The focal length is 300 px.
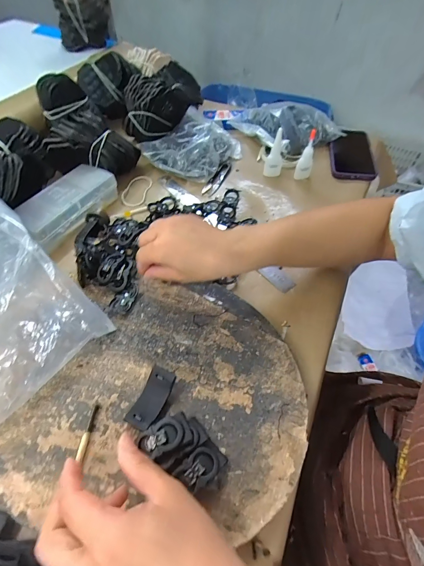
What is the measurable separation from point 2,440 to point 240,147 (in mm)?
565

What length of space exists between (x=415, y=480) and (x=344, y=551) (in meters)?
0.13

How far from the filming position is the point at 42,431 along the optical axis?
28.6 cm

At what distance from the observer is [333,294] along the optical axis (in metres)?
0.40

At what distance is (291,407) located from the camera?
0.999 ft

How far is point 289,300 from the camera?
400 mm

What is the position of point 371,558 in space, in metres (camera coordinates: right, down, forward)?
(0.143, 0.247, 0.272)

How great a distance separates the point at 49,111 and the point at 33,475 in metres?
0.53

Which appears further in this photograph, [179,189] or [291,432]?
[179,189]

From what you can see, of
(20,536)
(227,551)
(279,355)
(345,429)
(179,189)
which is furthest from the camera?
(179,189)

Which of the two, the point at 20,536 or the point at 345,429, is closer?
the point at 20,536

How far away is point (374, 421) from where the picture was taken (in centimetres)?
32.8

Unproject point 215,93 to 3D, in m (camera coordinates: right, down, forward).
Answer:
(0.013, -0.745, 1.189)

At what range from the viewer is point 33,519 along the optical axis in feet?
0.82

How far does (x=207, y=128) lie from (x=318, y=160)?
0.22 meters

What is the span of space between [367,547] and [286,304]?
0.818 feet

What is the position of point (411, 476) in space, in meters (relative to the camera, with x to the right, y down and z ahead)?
(0.153, 0.149, 0.232)

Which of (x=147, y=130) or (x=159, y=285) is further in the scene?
(x=147, y=130)

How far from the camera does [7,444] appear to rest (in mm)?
280

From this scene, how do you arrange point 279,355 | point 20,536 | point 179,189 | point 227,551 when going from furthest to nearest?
point 179,189, point 279,355, point 20,536, point 227,551

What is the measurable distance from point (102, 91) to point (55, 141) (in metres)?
0.18

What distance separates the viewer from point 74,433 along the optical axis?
286mm

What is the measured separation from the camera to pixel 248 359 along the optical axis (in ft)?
1.10
